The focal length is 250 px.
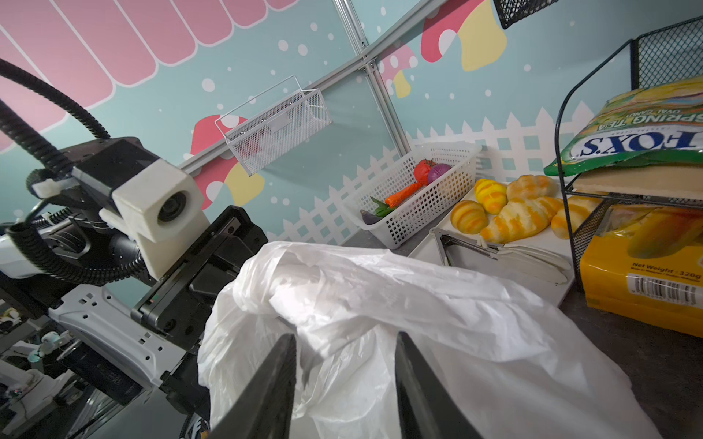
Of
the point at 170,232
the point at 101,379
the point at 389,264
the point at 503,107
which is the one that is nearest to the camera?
the point at 389,264

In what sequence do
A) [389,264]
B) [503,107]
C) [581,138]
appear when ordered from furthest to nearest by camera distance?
[503,107] > [581,138] > [389,264]

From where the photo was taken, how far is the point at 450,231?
1.832 ft

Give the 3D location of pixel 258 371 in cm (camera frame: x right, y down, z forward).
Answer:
(-2.6, 4.5, 7.3)

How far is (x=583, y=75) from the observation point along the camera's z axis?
0.40 metres

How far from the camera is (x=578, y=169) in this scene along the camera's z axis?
0.834ft

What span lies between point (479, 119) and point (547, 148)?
15.4 cm

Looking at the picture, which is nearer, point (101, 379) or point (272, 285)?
point (272, 285)

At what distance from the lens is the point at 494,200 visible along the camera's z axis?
1.735 ft

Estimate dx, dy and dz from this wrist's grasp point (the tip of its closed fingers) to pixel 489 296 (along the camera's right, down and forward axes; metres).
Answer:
(0.060, -0.017, 0.006)

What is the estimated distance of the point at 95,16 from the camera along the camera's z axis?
1.799 feet

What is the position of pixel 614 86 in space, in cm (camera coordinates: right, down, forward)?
(41.2, -17.7, 37.6)

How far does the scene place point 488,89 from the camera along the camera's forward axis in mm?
538

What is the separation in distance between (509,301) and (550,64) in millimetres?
515

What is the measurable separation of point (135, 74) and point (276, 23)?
0.37 meters

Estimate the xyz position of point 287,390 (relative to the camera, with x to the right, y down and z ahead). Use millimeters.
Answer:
(-19, 56, 81)

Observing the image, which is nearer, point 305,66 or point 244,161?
point 244,161

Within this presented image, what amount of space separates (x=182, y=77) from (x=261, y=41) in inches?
8.97

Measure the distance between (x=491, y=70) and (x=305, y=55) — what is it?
50.0 centimetres

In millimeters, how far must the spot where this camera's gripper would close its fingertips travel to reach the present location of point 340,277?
29

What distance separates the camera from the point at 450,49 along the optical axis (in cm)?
56.0

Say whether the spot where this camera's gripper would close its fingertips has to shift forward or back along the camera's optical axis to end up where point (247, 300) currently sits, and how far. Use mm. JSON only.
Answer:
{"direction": "forward", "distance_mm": 32}

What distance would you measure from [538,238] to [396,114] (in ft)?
1.87

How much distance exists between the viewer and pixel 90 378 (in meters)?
0.65

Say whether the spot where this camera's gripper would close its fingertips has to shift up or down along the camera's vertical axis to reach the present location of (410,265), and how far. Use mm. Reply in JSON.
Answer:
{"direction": "up", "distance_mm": 27}

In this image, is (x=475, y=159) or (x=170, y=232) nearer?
(x=170, y=232)

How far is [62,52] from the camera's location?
1.766 ft
